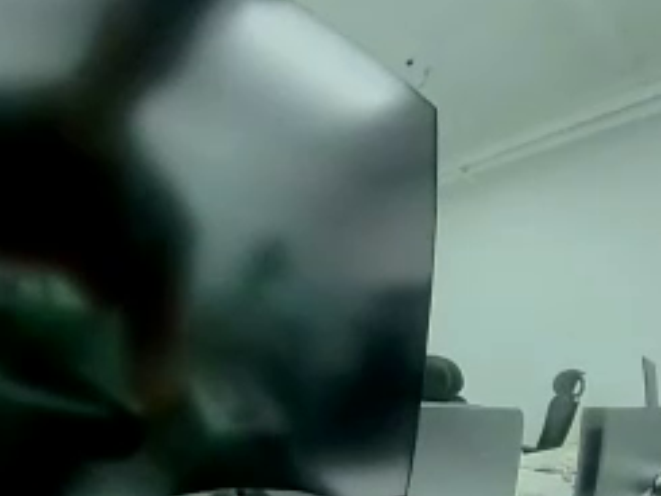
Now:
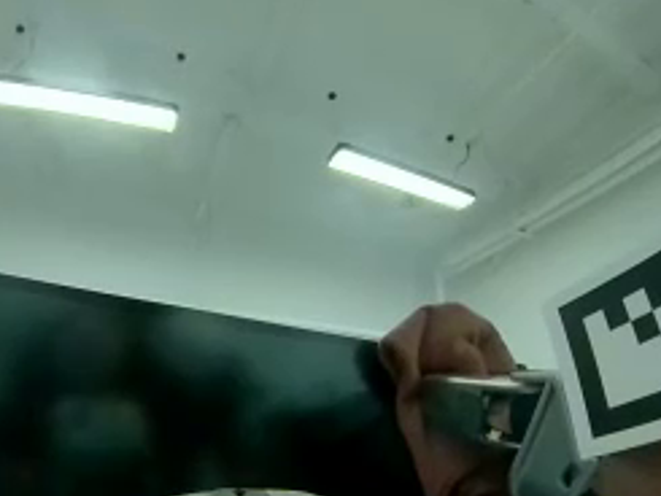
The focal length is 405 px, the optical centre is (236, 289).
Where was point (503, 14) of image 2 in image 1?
out of view
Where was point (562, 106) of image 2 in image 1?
[527, 54]
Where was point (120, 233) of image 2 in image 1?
hidden
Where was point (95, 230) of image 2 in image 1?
hidden
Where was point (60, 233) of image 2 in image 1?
out of view
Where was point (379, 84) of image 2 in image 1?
out of view
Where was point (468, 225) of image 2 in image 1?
hidden
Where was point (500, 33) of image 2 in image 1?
out of view
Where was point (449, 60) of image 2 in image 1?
out of view
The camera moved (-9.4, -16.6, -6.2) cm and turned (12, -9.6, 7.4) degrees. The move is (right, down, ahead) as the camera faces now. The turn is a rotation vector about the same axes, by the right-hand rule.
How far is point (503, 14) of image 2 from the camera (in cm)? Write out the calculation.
Match in image 1: out of view, so can't triangulate
Depth by eye ~ 192.6 cm
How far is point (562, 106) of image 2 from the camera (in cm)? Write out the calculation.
Match in image 1: (527, 54)
Lens distortion: too large to triangulate
Depth by eye ~ 240.2 cm
